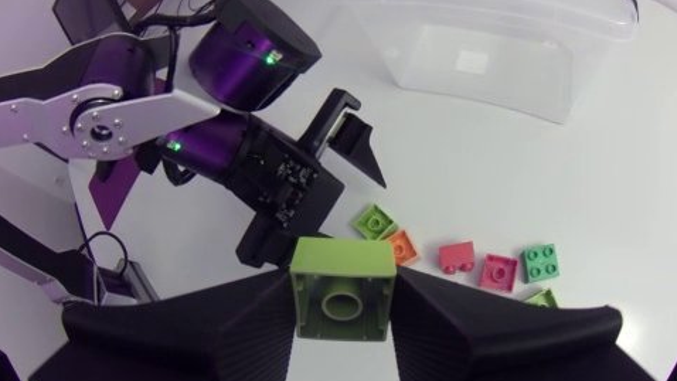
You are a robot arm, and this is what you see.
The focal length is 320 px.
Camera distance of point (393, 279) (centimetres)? I'd estimate 9.1 centimetres.
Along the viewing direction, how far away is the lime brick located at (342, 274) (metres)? 0.091 metres from the camera.
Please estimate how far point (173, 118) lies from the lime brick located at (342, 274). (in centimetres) About 13.4 centimetres.
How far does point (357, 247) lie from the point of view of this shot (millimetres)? I'd estimate 101 millimetres.
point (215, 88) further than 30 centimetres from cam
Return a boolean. false
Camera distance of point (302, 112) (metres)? Depth: 0.451 metres.
